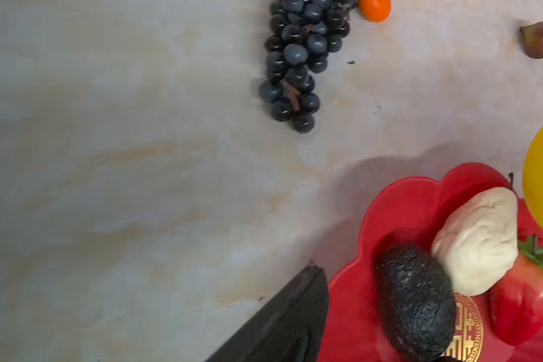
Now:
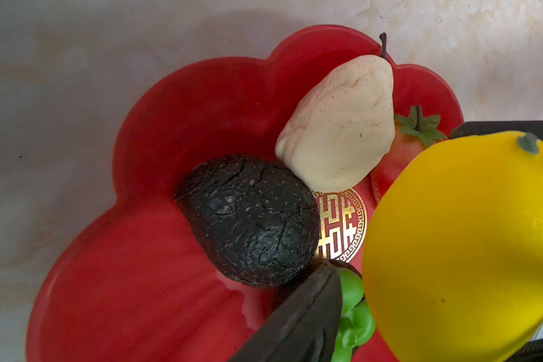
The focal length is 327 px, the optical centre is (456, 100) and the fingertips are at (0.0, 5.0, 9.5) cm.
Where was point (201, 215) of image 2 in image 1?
[391, 281]
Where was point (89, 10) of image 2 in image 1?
[350, 142]
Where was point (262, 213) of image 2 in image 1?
[427, 291]
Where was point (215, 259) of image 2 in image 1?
[391, 320]
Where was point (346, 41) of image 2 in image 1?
[487, 175]
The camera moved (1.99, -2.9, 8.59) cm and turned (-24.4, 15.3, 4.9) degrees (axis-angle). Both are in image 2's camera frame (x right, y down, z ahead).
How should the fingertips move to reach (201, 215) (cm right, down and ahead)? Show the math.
Same point in image 1: (391, 281)
Lens distortion: small
Without the rotation = (391, 281) rotated by (24.4, -15.3, -4.9) degrees = (317, 141)
Parallax in x = 317 − 201 = 116 px
Pixels from centre = 317 − 456 = -139 px
Depth = (focal length × move right − pixels from centre × move ahead) ÷ parallax = (327 × 1.99 − (-139) × 8.59) ÷ 116 = (650.73 − (-1194.01)) ÷ 116 = 1844.74 ÷ 116 = 15.9 cm
Right of the camera ≈ -12.4 cm
Down from the camera ≈ 5.3 cm
Offset = (right, down, depth) − fingertips = (-12.4, 5.3, 15.9) − (0.0, 5.0, 9.5) = (-12.4, 0.3, 6.4) cm
Between the fingers? no
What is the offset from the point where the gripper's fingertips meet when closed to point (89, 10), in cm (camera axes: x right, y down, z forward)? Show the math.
Same point in image 1: (350, 142)
Lens distortion: small
Without the rotation = (350, 142) rotated by (24.4, -15.3, -4.9) degrees = (233, 10)
Parallax in x = 233 − 89 = 144 px
Pixels from centre = 233 − 456 = -223 px
Depth = (focal length × move right − pixels from centre × move ahead) ÷ parallax = (327 × 1.99 − (-223) × 8.59) ÷ 144 = (650.73 − (-1915.57)) ÷ 144 = 2566.3 ÷ 144 = 17.8 cm
Right of the camera ≈ -20.1 cm
Down from the camera ≈ -4.6 cm
Offset = (right, down, depth) − fingertips = (-20.1, -4.6, 17.8) − (0.0, 5.0, 9.5) = (-20.1, -9.6, 8.3) cm
Between the fingers? no
